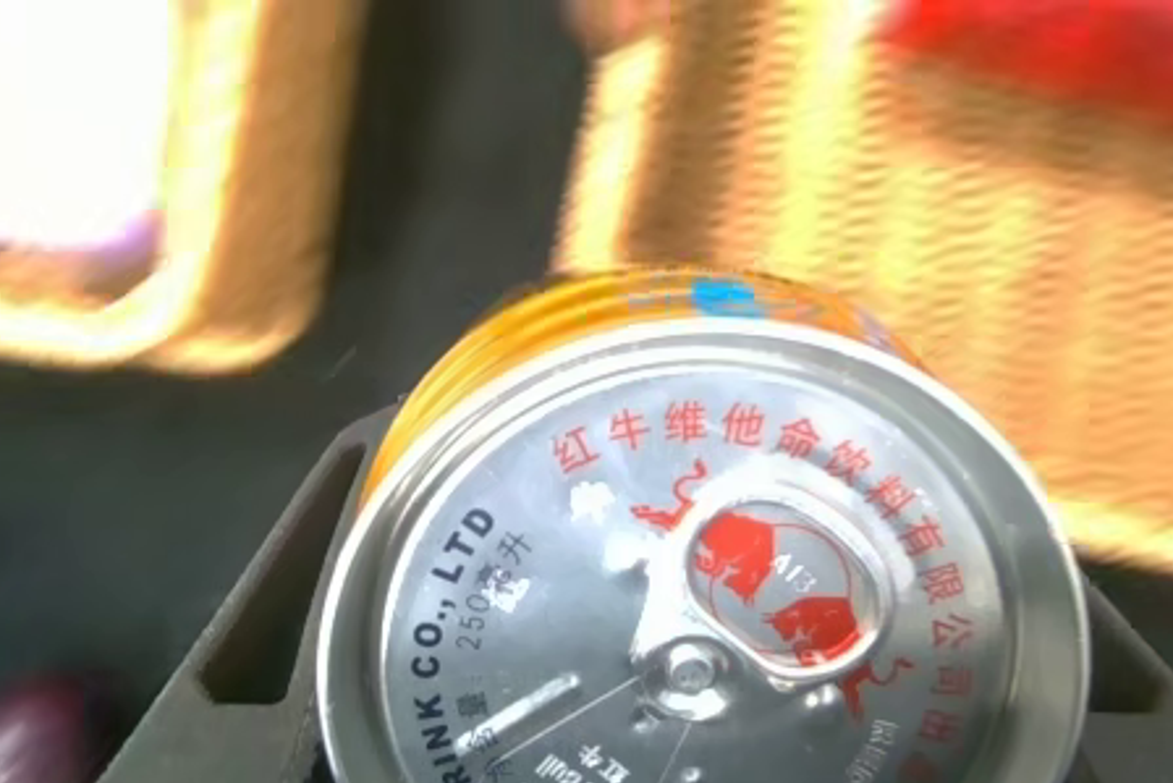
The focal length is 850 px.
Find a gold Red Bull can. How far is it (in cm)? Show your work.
Position in the image: (705, 616)
Endpoints: (328, 600), (1080, 600)
Size in pixels = 1080 − 328 = 752 px
Real size ≈ 7.1 cm
Depth = focal length × real size / size in pixels = 850 × 7.1 / 752 = 8.0 cm
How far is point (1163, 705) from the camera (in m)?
0.09
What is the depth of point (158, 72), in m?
0.21
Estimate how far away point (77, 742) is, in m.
0.25
